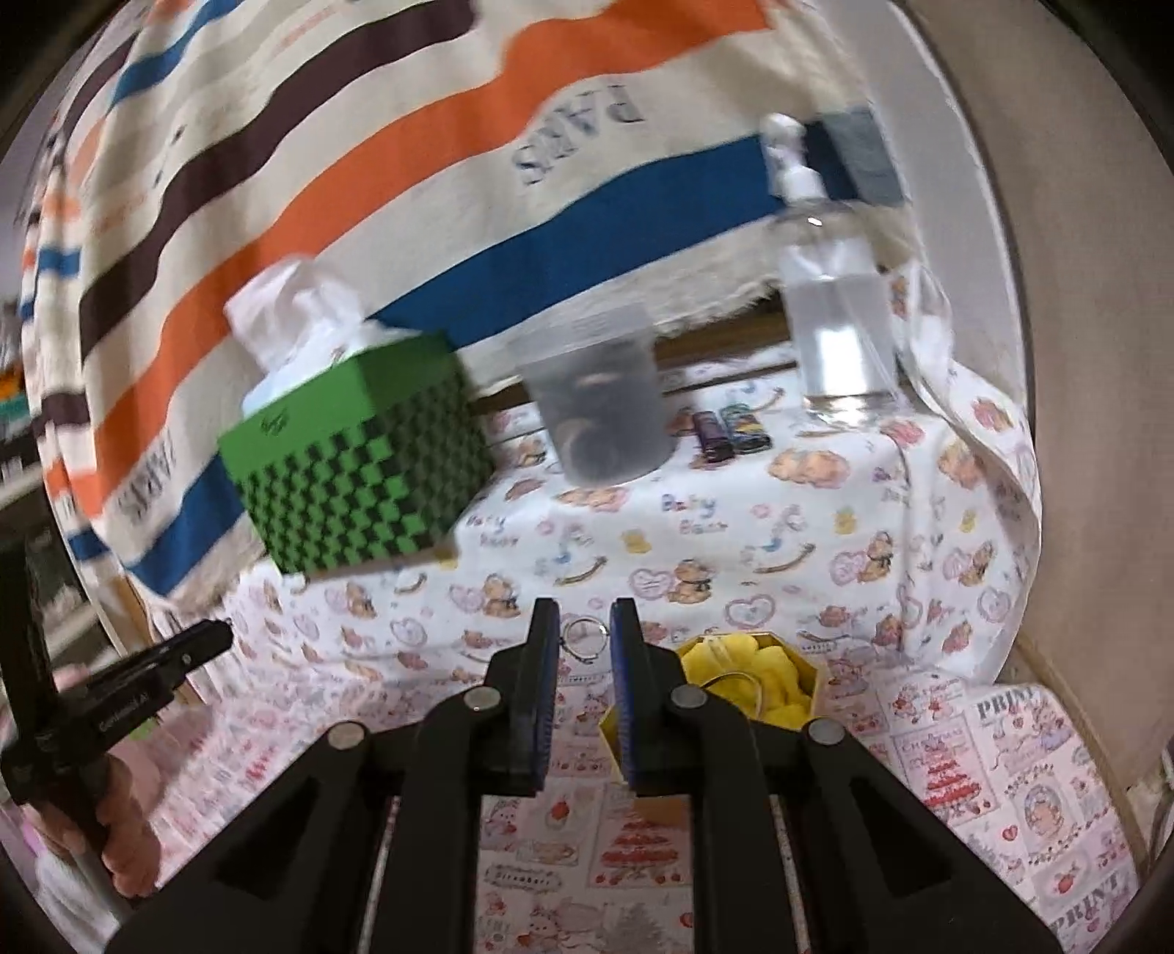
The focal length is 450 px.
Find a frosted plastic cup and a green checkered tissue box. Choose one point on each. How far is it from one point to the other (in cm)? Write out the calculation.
Frosted plastic cup: at (588, 372), depth: about 25.6 cm
Green checkered tissue box: at (365, 465), depth: about 25.8 cm
Offset across the image: about 14.9 cm
Depth offset = 25.8 - 25.6 = 0.2 cm
Straight-line distance = sqrt(offset across the image^2 + depth offset^2) = sqrt(14.9^2 + 0.2^2) = 14.9 cm
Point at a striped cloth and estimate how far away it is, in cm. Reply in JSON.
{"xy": [491, 164], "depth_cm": 27.3}
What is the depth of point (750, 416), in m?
0.297
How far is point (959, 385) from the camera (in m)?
0.219
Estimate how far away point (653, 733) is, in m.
0.070
